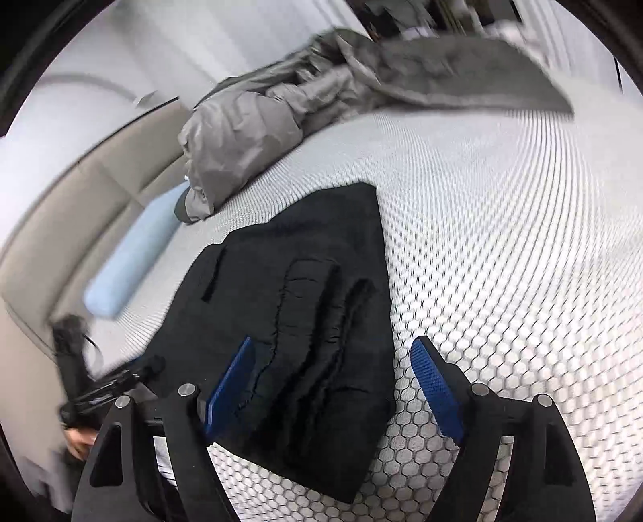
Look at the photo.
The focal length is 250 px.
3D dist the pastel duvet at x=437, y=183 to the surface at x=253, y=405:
Can't see any pastel duvet
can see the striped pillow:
No
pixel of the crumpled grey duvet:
x=249, y=133
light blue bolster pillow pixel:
x=133, y=257
